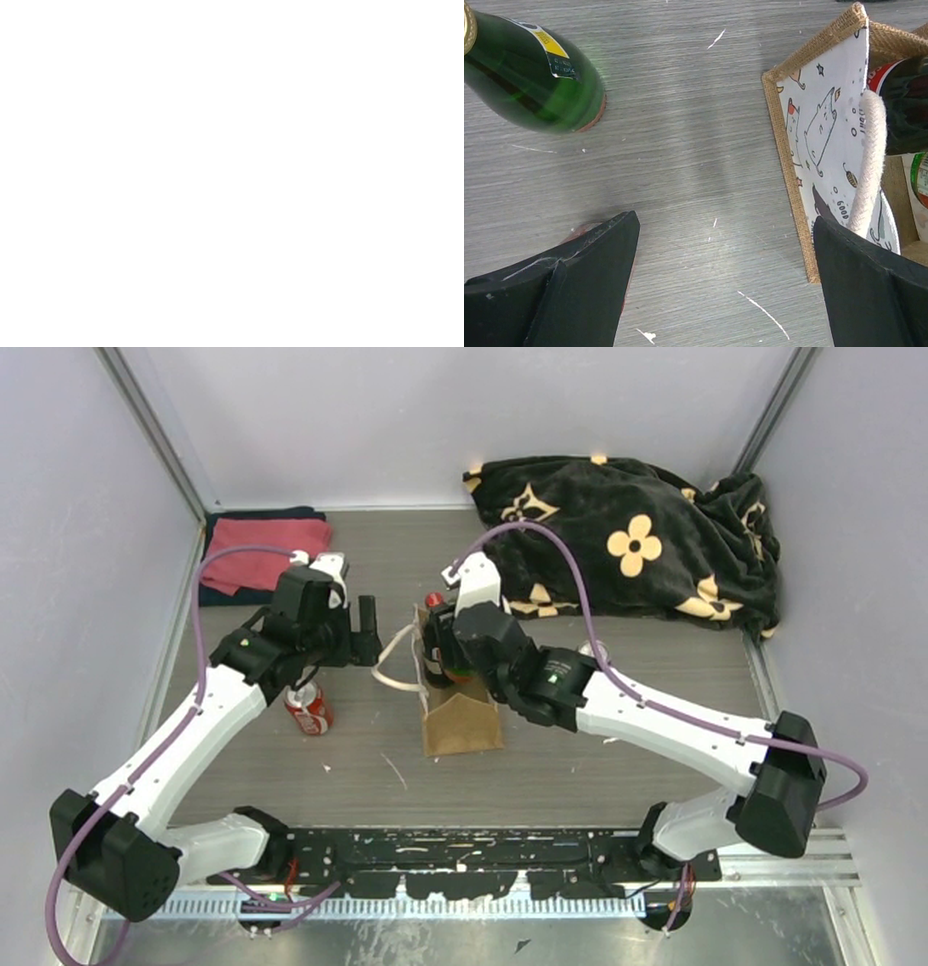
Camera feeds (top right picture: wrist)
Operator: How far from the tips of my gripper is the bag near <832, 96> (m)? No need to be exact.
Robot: 0.12 meters
